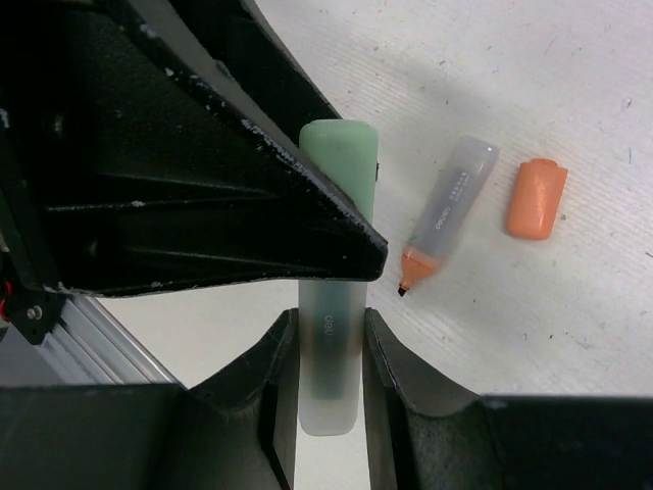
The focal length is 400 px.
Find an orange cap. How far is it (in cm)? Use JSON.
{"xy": [541, 178], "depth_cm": 21.0}
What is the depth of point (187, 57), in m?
0.073
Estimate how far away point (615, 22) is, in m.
0.207
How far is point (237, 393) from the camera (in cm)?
7.3
